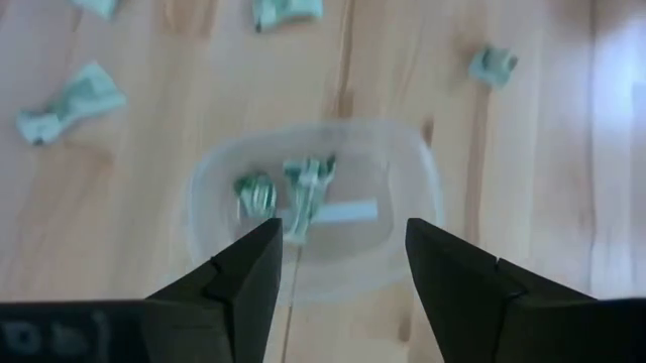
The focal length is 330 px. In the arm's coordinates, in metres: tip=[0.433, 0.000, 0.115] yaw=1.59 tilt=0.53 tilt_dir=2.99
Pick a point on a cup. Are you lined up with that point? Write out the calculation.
Cup: pixel (348, 257)
Where the gripper would land: (320, 234)
Gap right in the picture ≈ 0.020 m
Gap up in the picture ≈ -0.016 m
Picture right, in the arm's axes = (cos(yaw), sin(yaw)) = (cos(1.59), sin(1.59)) = (-0.019, 1.000)
Picture up, in the arm's axes = (-sin(yaw), cos(yaw)) = (-1.000, -0.019)
Move = gap right × picture right + gap up × picture up = 0.020 × (-0.019, 1.000) + (-0.016) × (-1.000, -0.019) = (0.016, 0.020) m
New position = tip + move = (0.433, 0.000) + (0.016, 0.020) = (0.449, 0.020) m
Length of the move = √(0.016² + 0.020²) = 0.026 m
Lined up (within 0.02 m)? 0.026 ≥ 0.02, so no
